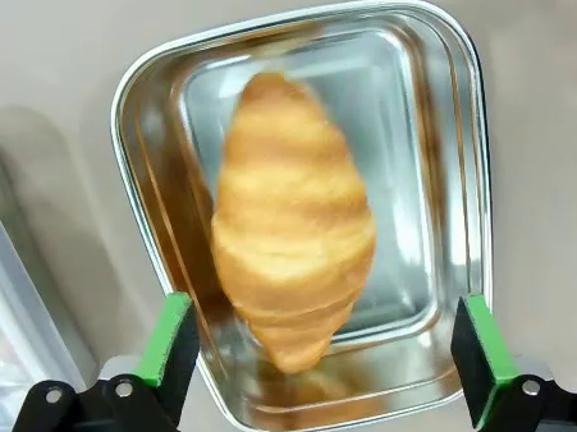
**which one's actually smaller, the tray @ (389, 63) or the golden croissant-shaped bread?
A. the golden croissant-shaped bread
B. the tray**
A

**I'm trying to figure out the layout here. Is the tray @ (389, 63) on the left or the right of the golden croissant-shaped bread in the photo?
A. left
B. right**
B

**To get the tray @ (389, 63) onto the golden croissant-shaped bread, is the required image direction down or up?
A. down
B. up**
A

